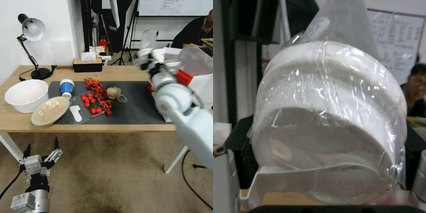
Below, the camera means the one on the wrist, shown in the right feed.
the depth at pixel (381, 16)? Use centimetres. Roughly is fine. 232
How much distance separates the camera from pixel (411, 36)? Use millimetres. 2419
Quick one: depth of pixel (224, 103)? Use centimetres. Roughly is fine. 79
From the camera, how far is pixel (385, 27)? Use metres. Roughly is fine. 2.36
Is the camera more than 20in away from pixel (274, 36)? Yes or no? Yes.
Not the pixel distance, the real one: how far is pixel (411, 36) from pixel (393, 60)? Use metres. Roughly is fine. 0.37
